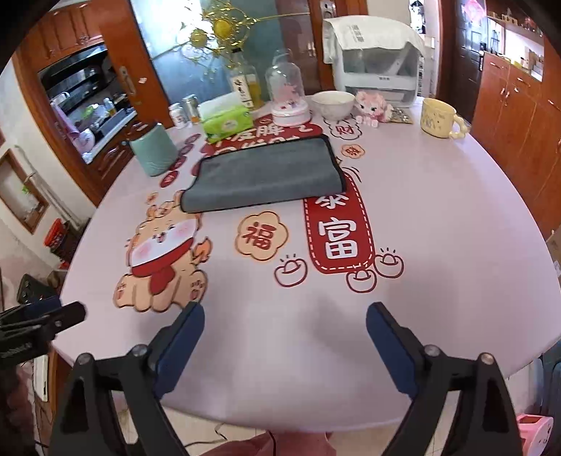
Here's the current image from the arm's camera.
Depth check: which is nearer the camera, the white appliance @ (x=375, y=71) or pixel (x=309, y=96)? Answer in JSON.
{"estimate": "white appliance @ (x=375, y=71)"}
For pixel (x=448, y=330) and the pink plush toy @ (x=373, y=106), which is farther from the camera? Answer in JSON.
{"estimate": "pink plush toy @ (x=373, y=106)"}
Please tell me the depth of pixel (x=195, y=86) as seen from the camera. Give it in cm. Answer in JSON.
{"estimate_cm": 69.1}
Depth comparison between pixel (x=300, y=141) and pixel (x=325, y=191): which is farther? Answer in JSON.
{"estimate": "pixel (x=300, y=141)"}
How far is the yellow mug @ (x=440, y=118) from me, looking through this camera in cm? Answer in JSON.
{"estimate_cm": 38.6}
